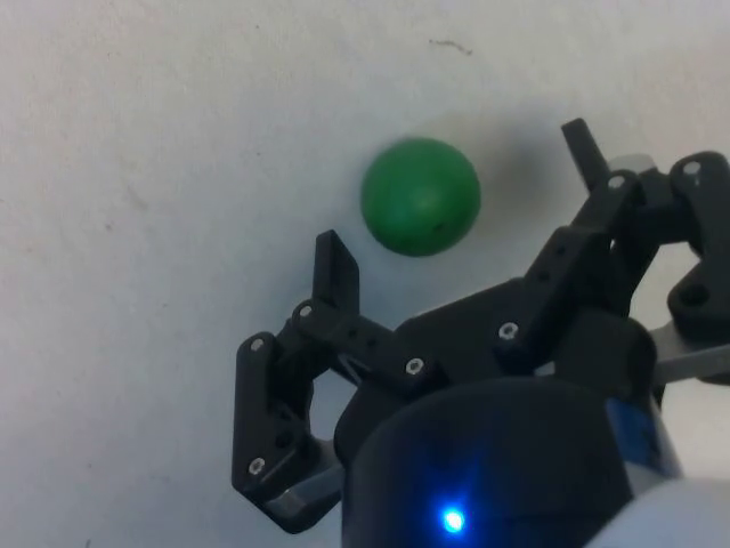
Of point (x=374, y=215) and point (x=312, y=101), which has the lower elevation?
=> Point (x=312, y=101) is lower.
